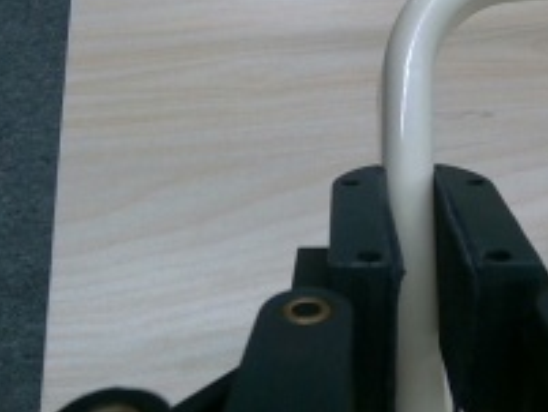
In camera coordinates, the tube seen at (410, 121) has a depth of 3.5 inches.
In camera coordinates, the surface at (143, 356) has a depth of 9.7 inches.
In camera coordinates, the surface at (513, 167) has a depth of 10.6 inches.
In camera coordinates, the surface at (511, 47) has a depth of 11.7 inches.
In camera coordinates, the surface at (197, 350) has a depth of 9.7 inches.
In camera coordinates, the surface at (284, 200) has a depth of 10.6 inches.
